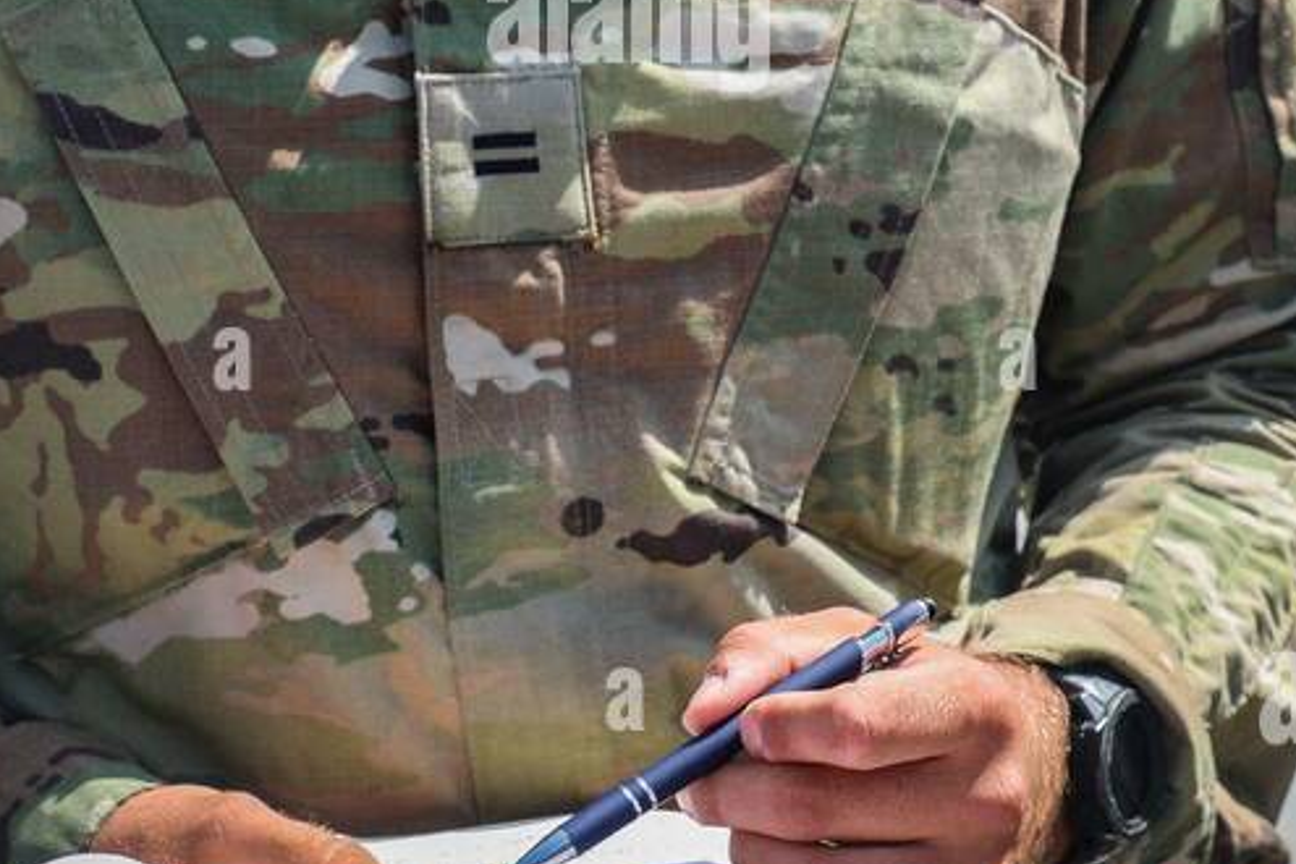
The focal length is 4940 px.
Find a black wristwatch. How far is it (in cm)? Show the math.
Position in the image: (1106, 768)
Opposite edges: (1100, 862), (1108, 674)
Apparent size = √((1108 − 1100)² + (862 − 674)²) = 188 px
Physical size ≈ 4.9 cm
Distance from the camera = focal length × physical size / apparent size = 4940 × 4.9 / 188 = 128.8 cm
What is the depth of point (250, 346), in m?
1.34
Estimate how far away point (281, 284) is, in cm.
134.7
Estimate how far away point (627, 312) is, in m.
1.35
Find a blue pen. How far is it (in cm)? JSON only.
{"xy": [716, 747], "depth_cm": 125.2}
